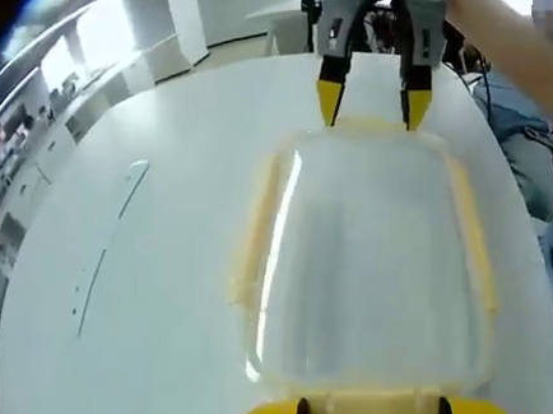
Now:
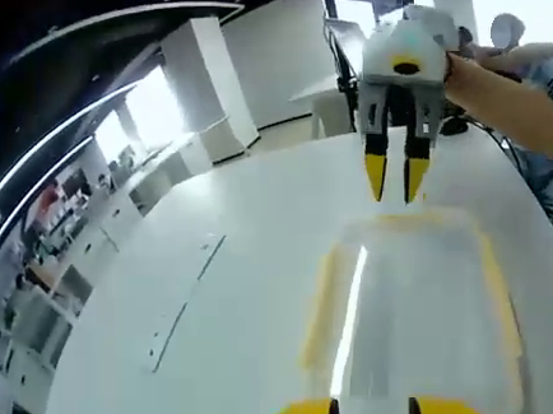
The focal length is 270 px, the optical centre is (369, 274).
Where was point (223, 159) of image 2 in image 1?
[167, 78]
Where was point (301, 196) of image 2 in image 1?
[241, 114]
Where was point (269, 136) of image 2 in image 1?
[219, 54]
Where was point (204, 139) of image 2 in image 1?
[150, 57]
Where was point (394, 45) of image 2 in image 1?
out of view
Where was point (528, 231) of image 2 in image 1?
[494, 183]
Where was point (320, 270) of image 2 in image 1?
[254, 201]
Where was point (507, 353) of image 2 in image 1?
[464, 317]
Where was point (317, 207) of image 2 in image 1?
[258, 126]
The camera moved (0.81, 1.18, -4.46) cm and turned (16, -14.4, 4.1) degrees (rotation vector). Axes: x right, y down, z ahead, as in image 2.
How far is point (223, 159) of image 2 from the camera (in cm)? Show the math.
In image 1: (167, 78)
Lens distortion: too large to triangulate
Depth by eye ≈ 361.3 cm
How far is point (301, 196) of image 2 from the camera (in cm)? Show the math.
In image 1: (241, 114)
Lens distortion: too large to triangulate
Depth by eye ≈ 49.5 cm
